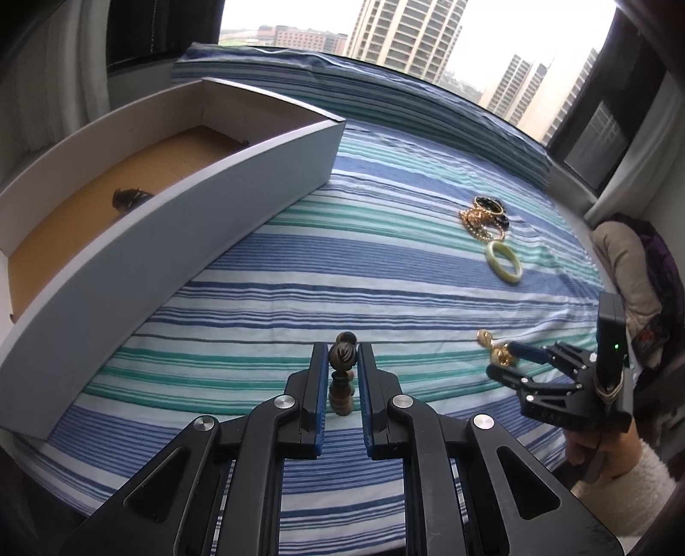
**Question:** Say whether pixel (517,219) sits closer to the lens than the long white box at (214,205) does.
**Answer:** No

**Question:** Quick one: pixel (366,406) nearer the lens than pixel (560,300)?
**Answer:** Yes

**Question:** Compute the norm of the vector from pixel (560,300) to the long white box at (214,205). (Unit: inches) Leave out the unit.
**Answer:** 22.0

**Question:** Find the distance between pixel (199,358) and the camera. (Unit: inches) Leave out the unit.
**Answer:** 7.5

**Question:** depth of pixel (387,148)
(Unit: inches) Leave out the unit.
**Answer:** 19.3

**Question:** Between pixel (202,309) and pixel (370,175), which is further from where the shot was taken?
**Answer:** pixel (370,175)

